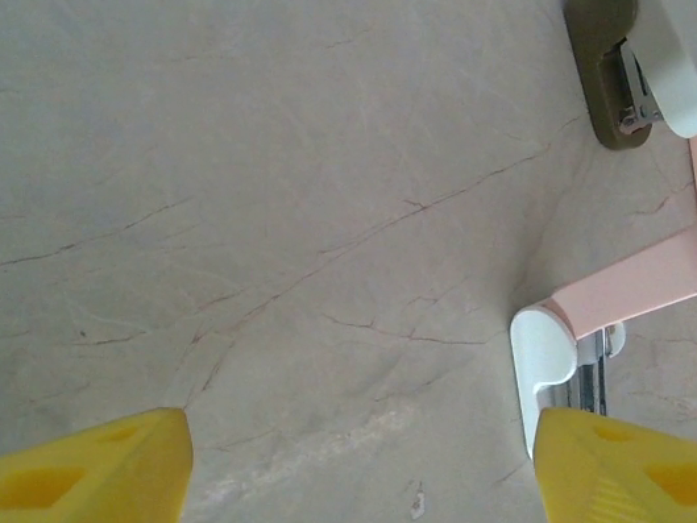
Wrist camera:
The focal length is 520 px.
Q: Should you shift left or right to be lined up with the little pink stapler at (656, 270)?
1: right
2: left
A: 1: right
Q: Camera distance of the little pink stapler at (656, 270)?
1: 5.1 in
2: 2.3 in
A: 1: 5.1 in
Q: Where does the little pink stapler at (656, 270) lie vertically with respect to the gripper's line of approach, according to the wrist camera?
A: Up 0.3 in
